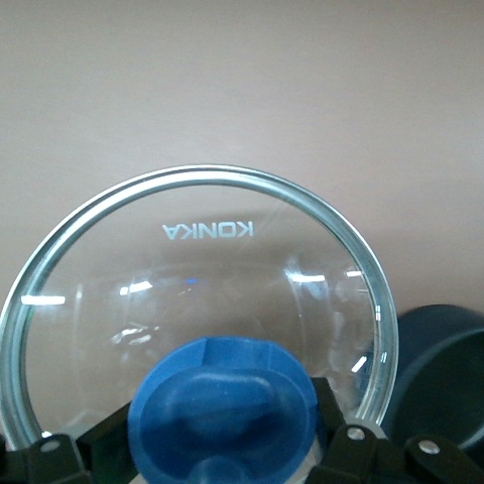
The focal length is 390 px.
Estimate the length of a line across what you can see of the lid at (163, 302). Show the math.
Real size ≈ 17.3 cm
Opposite edges: (2, 313), (388, 287)
Size in the image = √((388 − 2)² + (313 − 287)²) = 387 px
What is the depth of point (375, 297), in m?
0.189
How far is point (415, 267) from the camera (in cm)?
35.5
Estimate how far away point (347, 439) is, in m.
0.110
